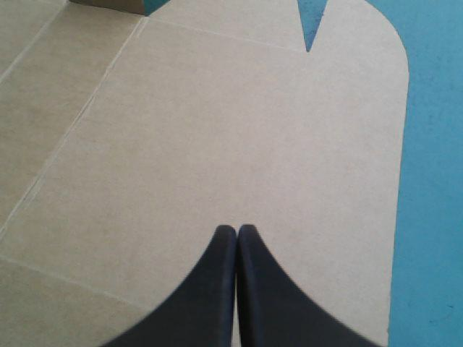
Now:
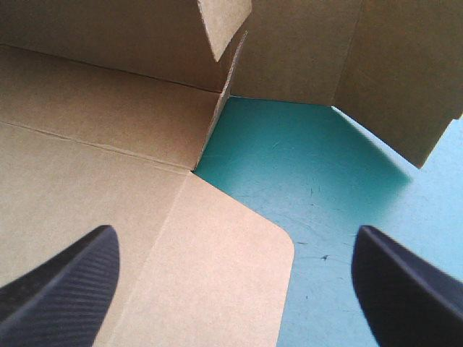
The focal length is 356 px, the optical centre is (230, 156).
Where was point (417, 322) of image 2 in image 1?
on the gripper
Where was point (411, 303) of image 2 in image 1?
on the gripper
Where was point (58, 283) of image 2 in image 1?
on the gripper
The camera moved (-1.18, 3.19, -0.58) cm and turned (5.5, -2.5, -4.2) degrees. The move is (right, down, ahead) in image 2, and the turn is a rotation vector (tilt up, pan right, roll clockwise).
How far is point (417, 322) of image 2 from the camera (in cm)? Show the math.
Same point in image 1: it moves with the camera, so can't triangulate
Depth ≈ 8.4 cm
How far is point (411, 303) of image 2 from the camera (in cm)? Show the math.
Same point in image 1: it moves with the camera, so can't triangulate
Depth ≈ 8.7 cm
